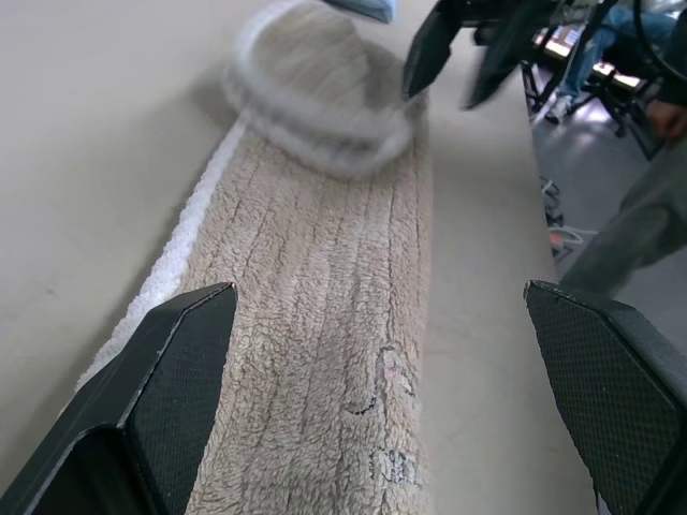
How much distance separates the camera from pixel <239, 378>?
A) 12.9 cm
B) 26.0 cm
A
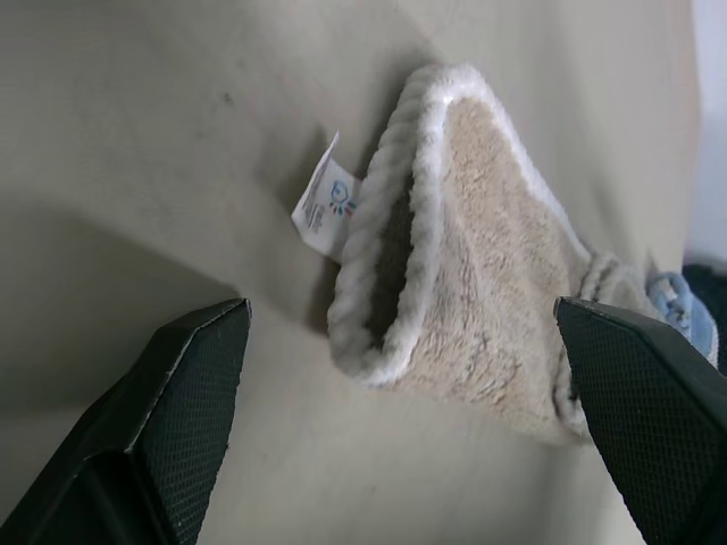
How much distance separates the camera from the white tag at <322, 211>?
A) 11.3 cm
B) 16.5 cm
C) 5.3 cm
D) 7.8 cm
A
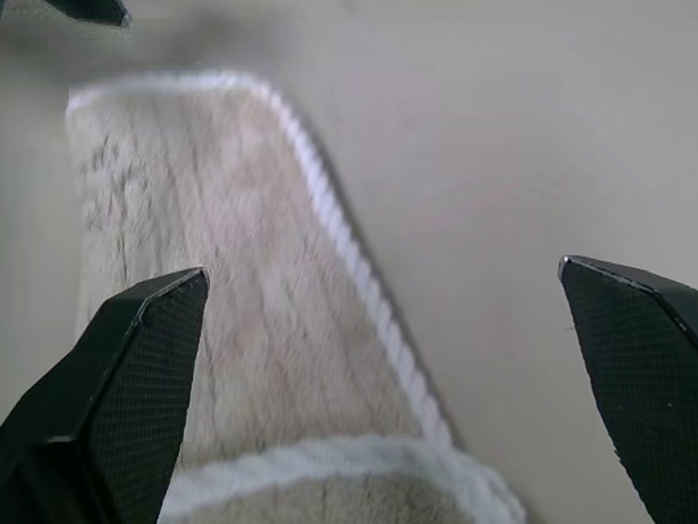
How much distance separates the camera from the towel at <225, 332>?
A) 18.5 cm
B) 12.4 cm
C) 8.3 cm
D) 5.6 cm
A
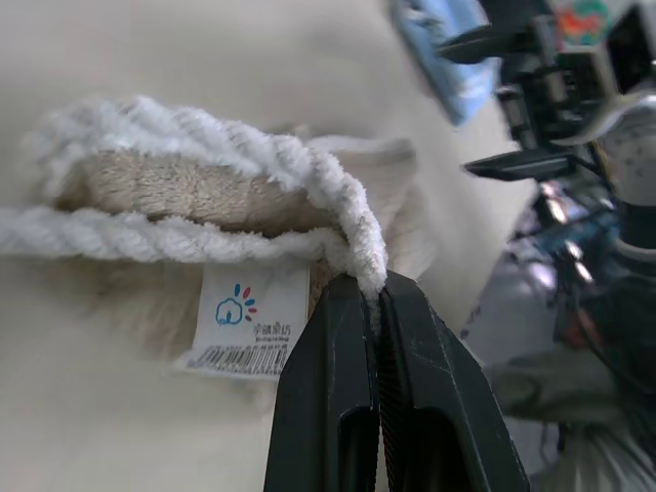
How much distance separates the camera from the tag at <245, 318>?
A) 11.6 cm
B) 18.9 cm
A
